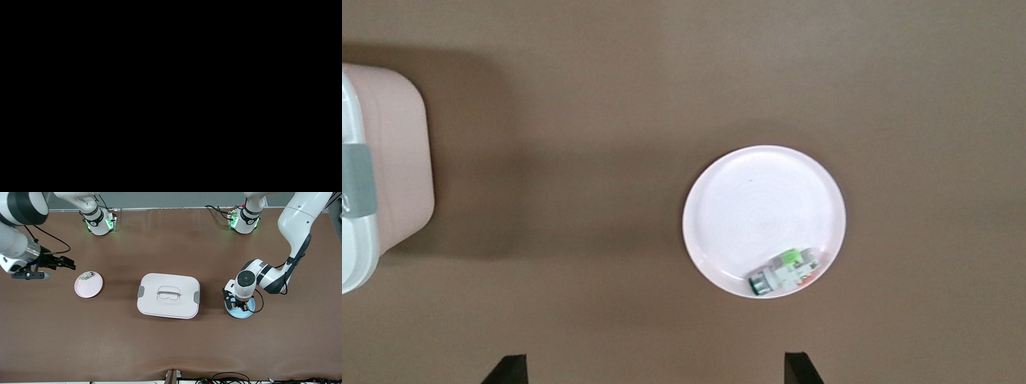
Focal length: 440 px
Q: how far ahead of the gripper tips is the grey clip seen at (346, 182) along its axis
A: 22.2 cm
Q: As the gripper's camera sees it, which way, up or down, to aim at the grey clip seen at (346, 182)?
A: up
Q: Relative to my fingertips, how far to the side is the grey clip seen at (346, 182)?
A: left 28.1 cm
